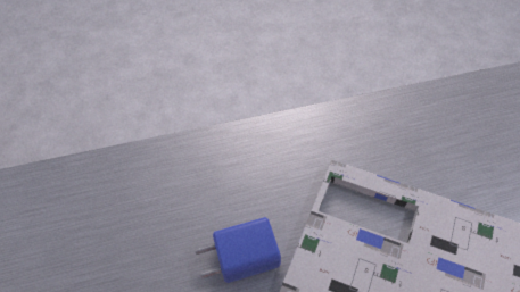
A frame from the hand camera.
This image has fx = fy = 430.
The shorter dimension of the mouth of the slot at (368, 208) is 35mm.
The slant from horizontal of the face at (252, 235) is 0°.
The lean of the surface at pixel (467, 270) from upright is 90°.
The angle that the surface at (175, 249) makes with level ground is 0°.
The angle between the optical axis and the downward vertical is 35°.
